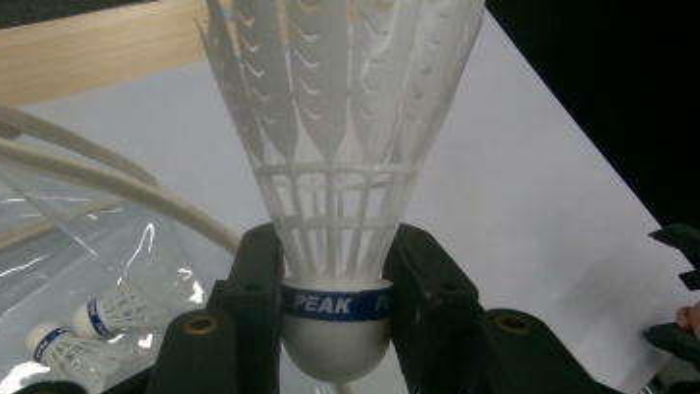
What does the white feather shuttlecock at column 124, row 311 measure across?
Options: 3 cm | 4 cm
3 cm

